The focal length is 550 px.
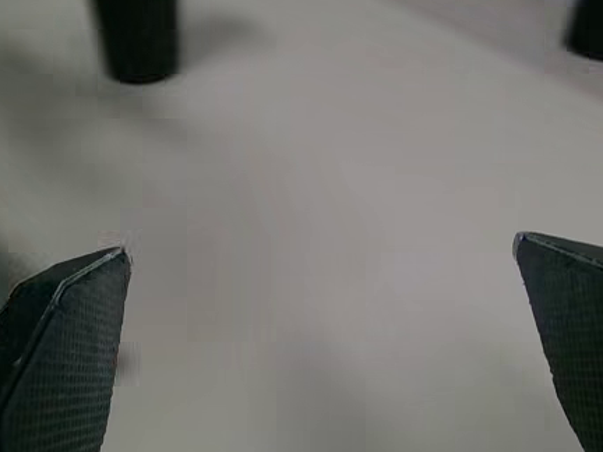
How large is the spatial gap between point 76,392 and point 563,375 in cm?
7.3

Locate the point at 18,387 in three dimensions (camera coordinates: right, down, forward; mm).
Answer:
(-31, 18, 59)

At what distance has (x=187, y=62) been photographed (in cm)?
42.9

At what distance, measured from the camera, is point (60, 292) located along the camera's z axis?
0.07 m

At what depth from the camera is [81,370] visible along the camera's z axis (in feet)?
0.25

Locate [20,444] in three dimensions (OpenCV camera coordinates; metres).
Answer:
(-0.031, 0.024, 0.058)

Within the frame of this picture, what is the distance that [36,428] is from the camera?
6.2 centimetres

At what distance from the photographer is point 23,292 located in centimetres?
7.2

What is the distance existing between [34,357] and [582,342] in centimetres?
7.5

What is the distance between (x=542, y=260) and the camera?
3.77 inches

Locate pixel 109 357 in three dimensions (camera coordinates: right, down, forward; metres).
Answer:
(-0.031, 0.021, 0.088)

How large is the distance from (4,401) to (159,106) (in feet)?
1.12

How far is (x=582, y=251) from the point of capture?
8.6cm

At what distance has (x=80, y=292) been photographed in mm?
76

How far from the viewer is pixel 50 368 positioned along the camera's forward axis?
66mm
